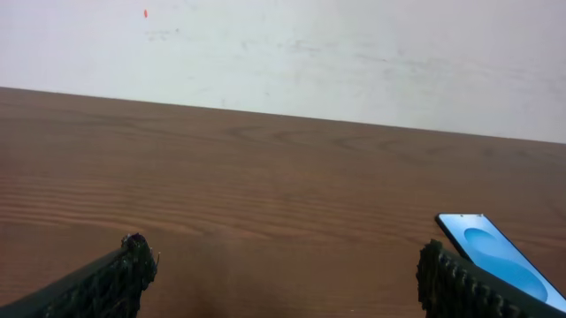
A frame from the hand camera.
Of the pair the surface at (83, 281) and the surface at (351, 68), the one farther out is the surface at (351, 68).
The distance from the camera to the surface at (191, 215) is 33.1 centimeters.
The actual distance between the surface at (97, 293) and the surface at (83, 281) is close to 0.7 centimeters.
